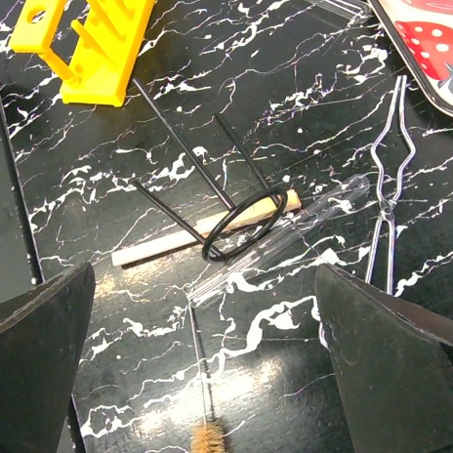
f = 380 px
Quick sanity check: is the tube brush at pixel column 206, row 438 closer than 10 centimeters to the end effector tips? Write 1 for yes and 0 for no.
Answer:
0
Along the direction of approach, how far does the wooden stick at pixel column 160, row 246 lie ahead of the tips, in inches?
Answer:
roughly 5.0 inches
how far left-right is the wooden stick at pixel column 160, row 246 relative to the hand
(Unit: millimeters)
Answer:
41 millimeters left
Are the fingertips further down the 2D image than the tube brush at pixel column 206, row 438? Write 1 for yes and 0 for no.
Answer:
0
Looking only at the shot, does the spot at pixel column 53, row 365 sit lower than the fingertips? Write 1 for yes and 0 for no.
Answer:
1
